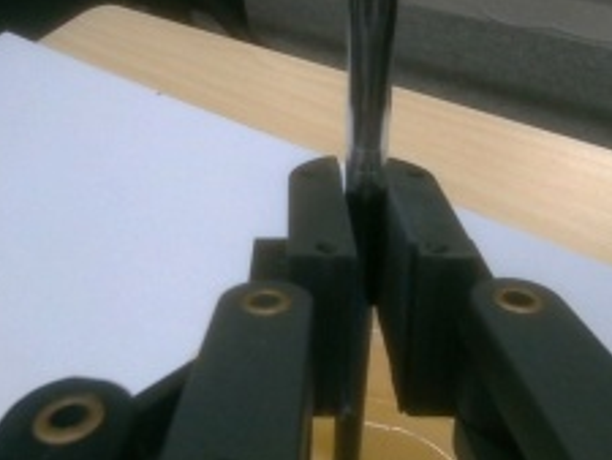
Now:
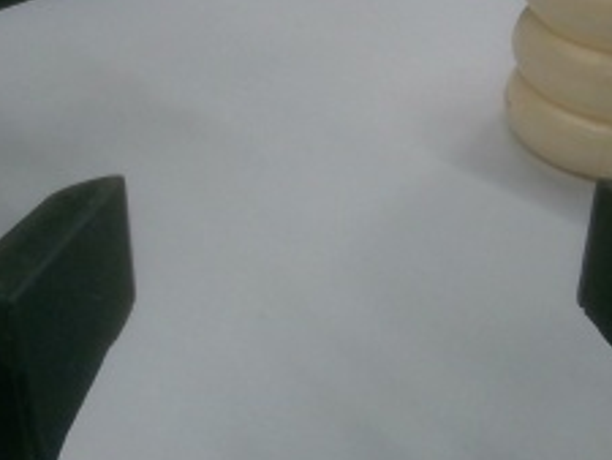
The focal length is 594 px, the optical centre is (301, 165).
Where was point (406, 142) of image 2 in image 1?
out of view
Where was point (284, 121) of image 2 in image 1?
out of view
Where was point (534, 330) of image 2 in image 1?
out of view
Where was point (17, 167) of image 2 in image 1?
out of view
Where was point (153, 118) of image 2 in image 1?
out of view
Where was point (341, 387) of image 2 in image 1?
out of view
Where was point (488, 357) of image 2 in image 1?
out of view
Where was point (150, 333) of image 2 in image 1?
out of view
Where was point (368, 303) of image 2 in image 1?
out of view
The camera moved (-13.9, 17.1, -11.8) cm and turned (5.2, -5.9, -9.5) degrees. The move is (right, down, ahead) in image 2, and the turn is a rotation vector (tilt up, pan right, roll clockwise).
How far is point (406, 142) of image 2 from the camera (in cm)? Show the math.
In image 1: out of view, so can't triangulate
Estimated depth ≈ 31.4 cm
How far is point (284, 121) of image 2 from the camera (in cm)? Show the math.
In image 1: out of view, so can't triangulate
Estimated depth ≈ 34.0 cm
